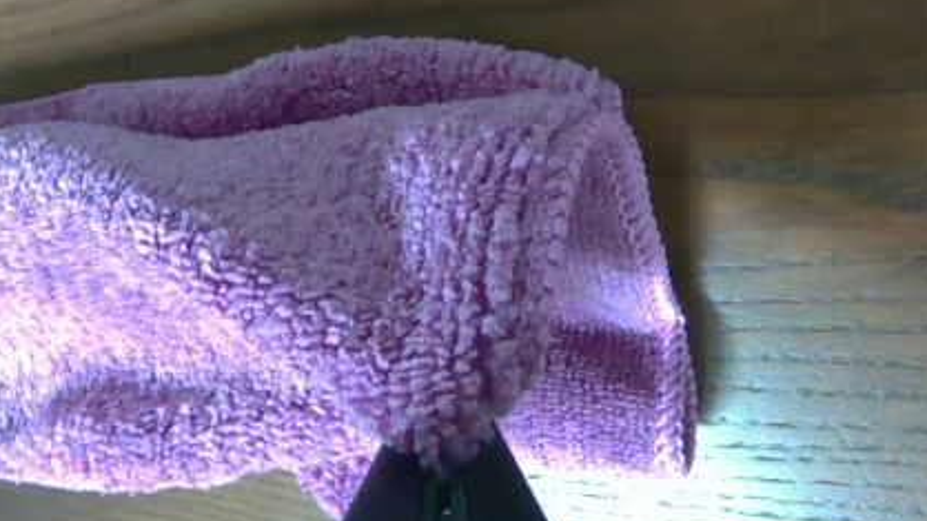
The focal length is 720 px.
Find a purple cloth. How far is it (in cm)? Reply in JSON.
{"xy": [167, 282], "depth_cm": 12.9}
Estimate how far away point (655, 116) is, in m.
0.14
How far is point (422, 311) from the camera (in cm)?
9.3
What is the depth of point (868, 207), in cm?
12.1
